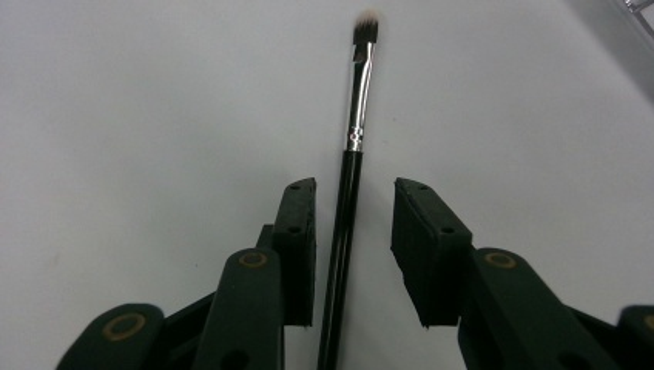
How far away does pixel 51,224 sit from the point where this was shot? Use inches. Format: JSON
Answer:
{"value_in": 5.0}
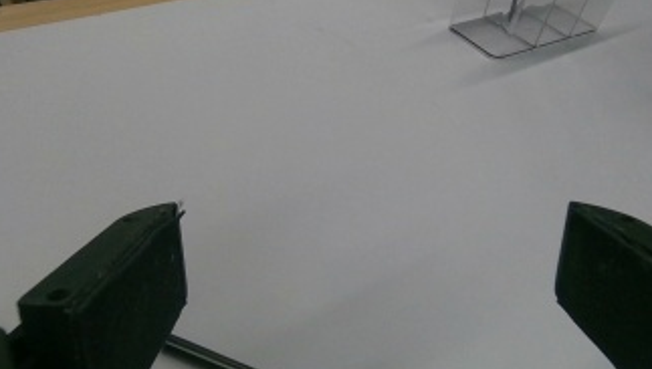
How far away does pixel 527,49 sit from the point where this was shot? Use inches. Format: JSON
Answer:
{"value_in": 13.7}
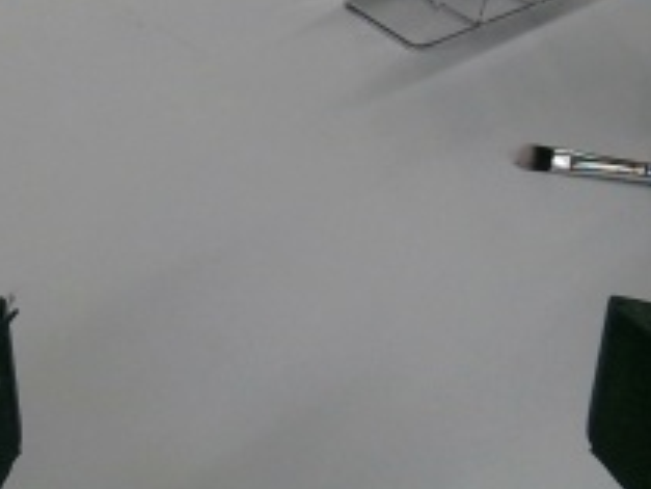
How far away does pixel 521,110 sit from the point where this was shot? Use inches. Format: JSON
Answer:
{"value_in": 12.5}
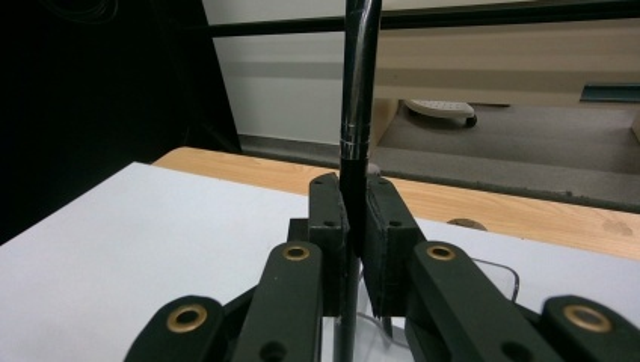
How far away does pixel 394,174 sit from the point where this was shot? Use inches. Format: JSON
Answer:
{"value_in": 58.6}
